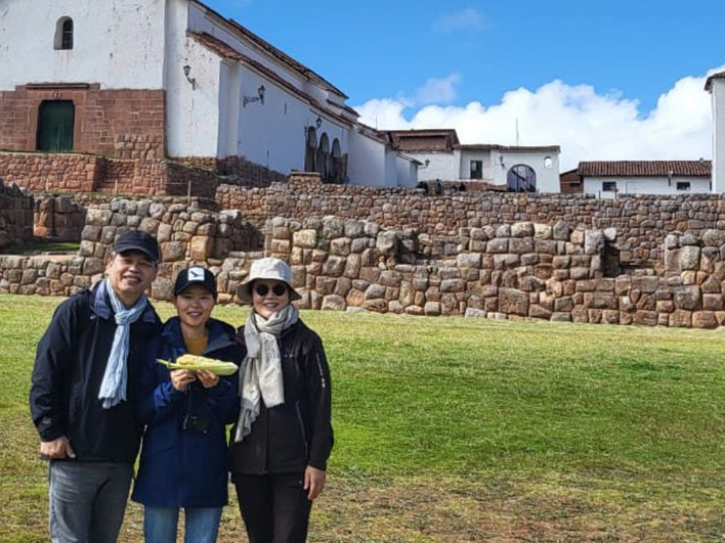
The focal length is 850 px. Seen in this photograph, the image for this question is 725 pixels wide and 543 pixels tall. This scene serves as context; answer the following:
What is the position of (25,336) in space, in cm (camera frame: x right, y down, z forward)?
(-403, 78, 1000)

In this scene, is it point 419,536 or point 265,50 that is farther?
point 265,50

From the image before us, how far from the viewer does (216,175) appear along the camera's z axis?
3190 cm

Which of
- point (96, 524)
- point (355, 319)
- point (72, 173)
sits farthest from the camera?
point (72, 173)

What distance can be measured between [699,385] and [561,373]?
4.40 ft

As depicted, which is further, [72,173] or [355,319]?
[72,173]

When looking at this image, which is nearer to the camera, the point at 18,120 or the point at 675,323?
the point at 675,323

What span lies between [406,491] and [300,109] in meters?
37.1

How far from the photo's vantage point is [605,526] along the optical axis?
4427 mm

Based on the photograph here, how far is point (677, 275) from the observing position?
1503 centimetres

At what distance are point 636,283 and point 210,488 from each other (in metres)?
13.0

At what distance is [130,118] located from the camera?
110 ft

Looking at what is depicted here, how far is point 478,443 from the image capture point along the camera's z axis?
19.9 ft

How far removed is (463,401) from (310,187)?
21158 mm

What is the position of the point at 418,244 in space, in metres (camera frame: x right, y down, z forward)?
(1.06, -0.50, 16.31)

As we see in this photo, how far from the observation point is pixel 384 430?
636 cm

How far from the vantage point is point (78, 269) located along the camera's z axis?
16.1m

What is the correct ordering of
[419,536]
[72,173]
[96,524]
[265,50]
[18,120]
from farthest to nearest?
[265,50] → [18,120] → [72,173] → [419,536] → [96,524]

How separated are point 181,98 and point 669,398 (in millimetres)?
28611

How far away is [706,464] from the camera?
5.74 metres

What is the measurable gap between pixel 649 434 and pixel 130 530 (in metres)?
4.13

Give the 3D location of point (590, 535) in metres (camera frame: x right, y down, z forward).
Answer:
(1.15, 1.33, 4.27)

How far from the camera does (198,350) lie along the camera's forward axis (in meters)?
3.12
